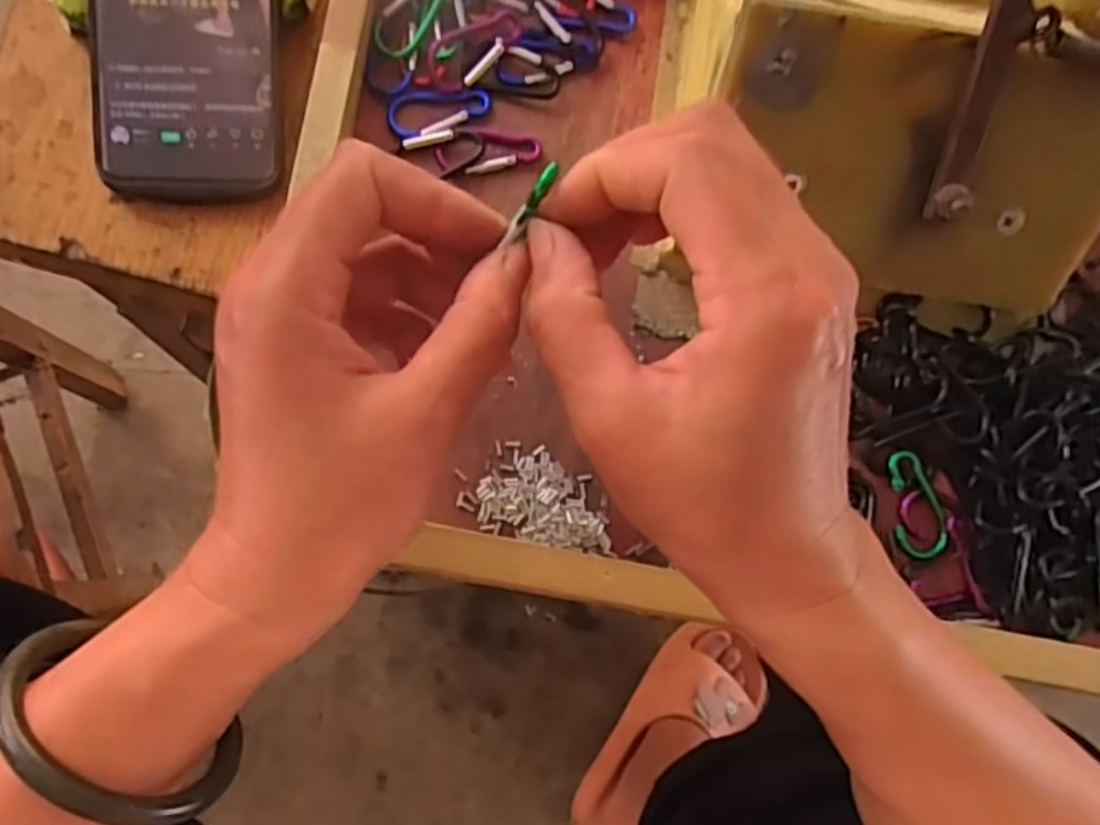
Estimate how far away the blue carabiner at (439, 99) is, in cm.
34.6
